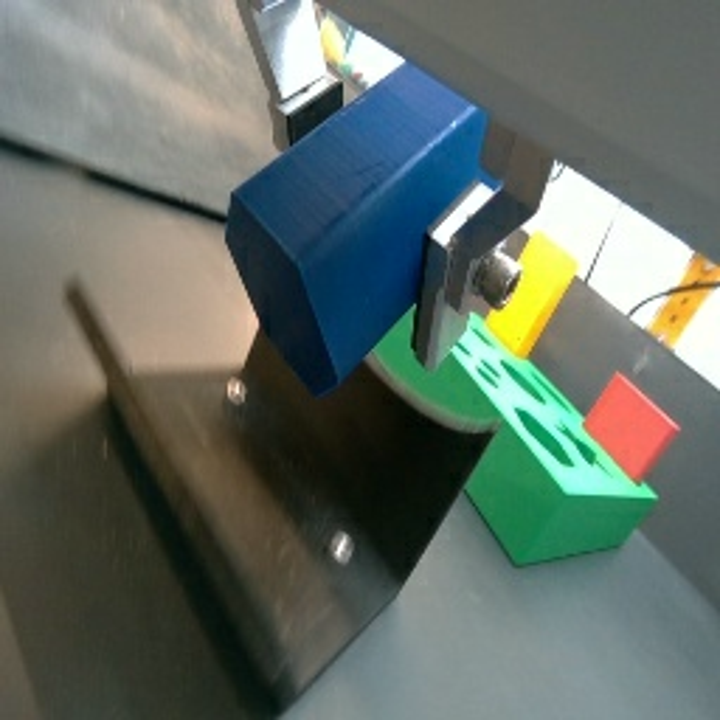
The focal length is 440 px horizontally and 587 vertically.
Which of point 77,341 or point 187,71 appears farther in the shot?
point 187,71

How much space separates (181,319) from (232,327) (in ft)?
0.116

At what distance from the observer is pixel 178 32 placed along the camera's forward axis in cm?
37.9

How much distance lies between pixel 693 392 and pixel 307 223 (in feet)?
1.806

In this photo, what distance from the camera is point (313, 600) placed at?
0.517 feet

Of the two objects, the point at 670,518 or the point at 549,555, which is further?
the point at 670,518

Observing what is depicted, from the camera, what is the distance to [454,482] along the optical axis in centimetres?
17.8

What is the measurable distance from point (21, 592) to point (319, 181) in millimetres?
112

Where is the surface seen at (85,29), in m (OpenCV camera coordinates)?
(-0.189, -0.176, 0.309)

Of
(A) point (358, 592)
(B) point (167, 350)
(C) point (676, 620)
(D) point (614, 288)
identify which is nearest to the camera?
(A) point (358, 592)

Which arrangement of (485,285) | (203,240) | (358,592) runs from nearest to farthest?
(485,285)
(358,592)
(203,240)

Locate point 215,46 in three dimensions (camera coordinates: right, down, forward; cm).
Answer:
(-13.0, -22.4, 41.4)

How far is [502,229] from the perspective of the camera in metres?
0.103

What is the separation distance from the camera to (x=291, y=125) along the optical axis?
0.459 feet

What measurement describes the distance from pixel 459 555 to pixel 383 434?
92 mm

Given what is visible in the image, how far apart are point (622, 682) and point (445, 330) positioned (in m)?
0.235

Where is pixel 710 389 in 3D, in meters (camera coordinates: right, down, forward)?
(0.396, 0.025, 0.481)

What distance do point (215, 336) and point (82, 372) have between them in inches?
3.42

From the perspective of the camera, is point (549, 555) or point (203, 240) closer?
point (549, 555)

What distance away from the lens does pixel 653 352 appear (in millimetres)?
510

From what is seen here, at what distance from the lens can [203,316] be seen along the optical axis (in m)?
0.267

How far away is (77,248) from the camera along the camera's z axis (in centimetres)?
23.7

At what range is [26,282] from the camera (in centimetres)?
19.6
